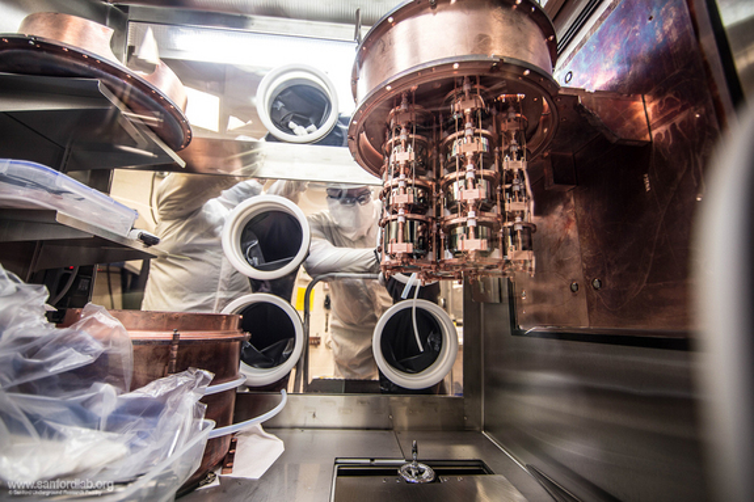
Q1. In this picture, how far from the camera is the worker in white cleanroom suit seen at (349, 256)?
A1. 1.24 meters.

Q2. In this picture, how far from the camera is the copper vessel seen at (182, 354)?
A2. 0.77 meters.

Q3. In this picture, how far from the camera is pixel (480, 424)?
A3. 1.18 meters.

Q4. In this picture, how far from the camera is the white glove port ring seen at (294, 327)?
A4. 1.16 meters.

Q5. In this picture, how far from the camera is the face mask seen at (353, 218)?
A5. 1.29 meters.

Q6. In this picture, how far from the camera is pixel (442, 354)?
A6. 1.17 meters.

